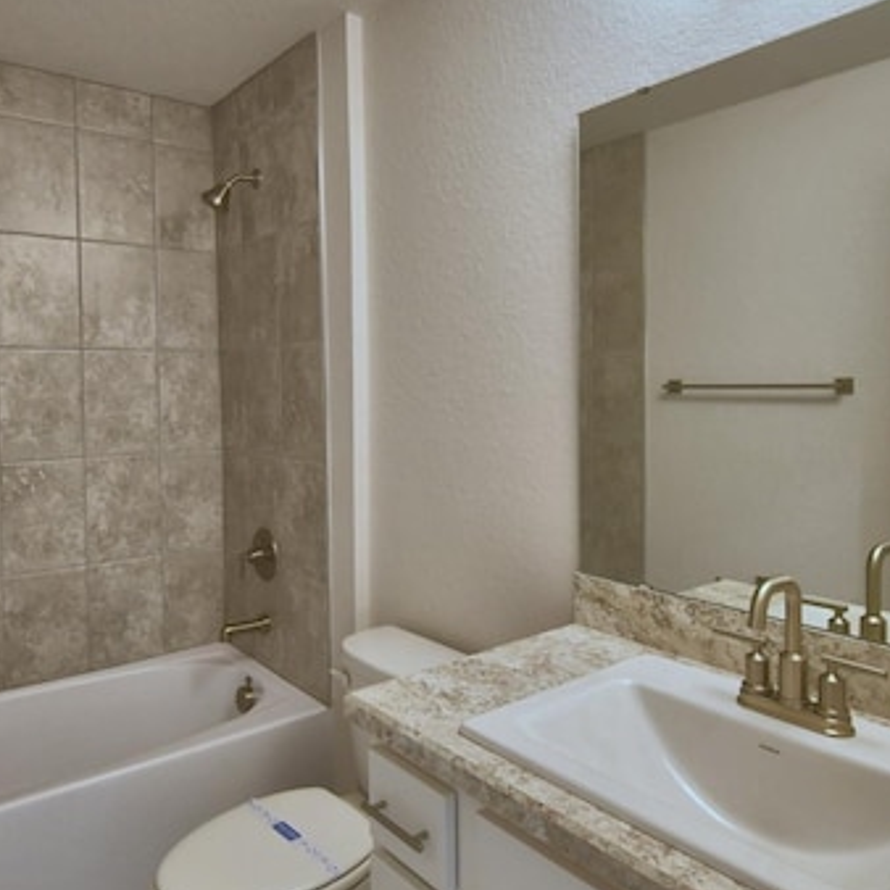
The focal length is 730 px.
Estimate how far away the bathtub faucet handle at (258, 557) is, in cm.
238.7
